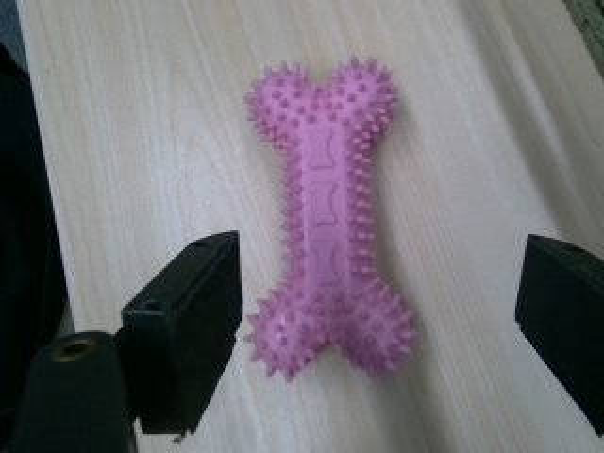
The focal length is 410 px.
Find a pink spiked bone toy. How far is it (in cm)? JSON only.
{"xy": [321, 121], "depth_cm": 15.2}
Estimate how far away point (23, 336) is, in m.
0.236
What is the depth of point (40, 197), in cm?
26.2
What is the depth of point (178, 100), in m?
0.187
